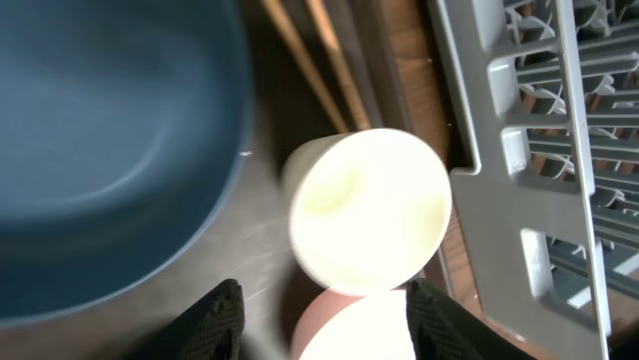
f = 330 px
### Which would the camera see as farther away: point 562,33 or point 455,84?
Point 455,84.

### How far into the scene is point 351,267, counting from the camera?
Roughly 14.9 cm.

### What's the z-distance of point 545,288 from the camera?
Roughly 22.3 cm.

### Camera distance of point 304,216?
Roughly 13.9 cm.

